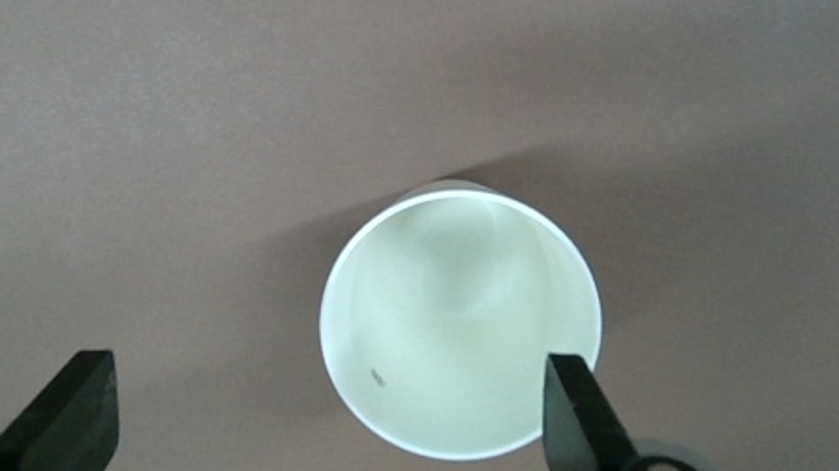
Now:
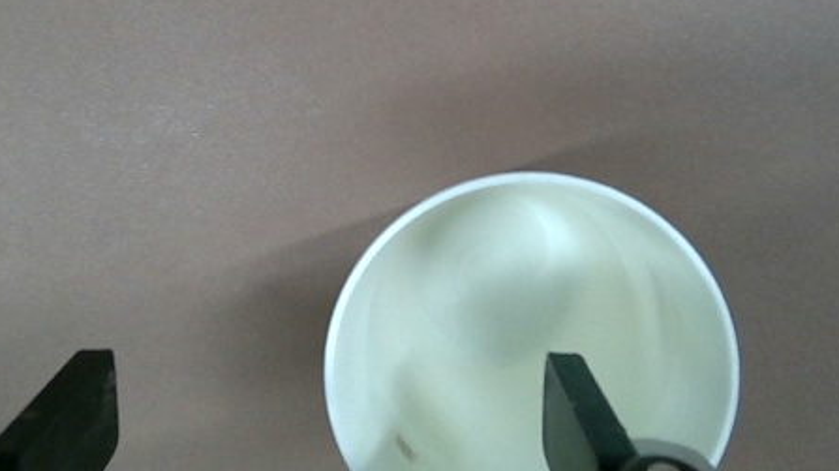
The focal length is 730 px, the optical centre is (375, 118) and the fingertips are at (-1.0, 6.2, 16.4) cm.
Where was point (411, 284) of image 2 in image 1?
[387, 259]
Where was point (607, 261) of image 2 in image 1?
[532, 244]
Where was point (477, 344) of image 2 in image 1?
[436, 303]
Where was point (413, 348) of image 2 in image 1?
[387, 305]
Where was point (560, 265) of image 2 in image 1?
[499, 244]
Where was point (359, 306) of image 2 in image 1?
[345, 277]
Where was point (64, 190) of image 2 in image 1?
[115, 182]
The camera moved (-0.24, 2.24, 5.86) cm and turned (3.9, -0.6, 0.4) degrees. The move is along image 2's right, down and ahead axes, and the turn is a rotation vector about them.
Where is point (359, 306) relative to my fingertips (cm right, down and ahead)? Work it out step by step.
Match in image 1: (345, 277)
Lens distortion: small
Corrected for the turn = (345, 277) rotated by (-3.9, 0.6, -0.4) degrees = (354, 330)
Parallax in y = 330 - 306 = 24 px
Pixels from centre = 330 - 118 = 212 px
Depth = (focal length × move down - pixels from centre × move ahead) / parallax = (730 × 2.24 - 212 × 5.86) / 24 = (1635.2 - 1242.32) / 24 = 392.88 / 24 = 16.4 cm
Right of the camera = (x - centre x) × depth / focal length = (359 - 375) × 16.4 / 730 = -0.4 cm
Down from the camera = (y - centre y) × depth / focal length = (306 - 118) × 16.4 / 730 = 4.2 cm
Offset = (right, down, depth) - fingertips = (-0.4, 4.2, 16.4) - (-1.0, 6.2, 16.4) = (0.6, -2.0, 0.0) cm
If I closed now, would that point be between the fingertips? no
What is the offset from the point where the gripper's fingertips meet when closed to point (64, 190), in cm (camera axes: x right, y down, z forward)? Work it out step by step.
Match in image 1: (115, 182)
Lens distortion: small
Corrected for the turn = (115, 182) rotated by (-3.9, 0.6, -0.4) degrees = (122, 234)
Parallax in x = 122 - 64 = 58 px
Pixels from centre = 122 - 375 = -253 px
Depth = (focal length × move right - pixels from centre × move ahead) / parallax = (730 × (-0.24) - (-253) × 5.86) / 58 = (-175.2 - (-1482.58)) / 58 = 1307.38 / 58 = 22.5 cm
Right of the camera = (x - centre x) × depth / focal length = (64 - 375) × 22.5 / 730 = -9.6 cm
Down from the camera = (y - centre y) × depth / focal length = (190 - 118) × 22.5 / 730 = 2.2 cm
Offset = (right, down, depth) - fingertips = (-9.6, 2.2, 22.5) - (-1.0, 6.2, 16.4) = (-8.6, -4.0, 6.1) cm
If I closed now, would that point be between the fingertips? no
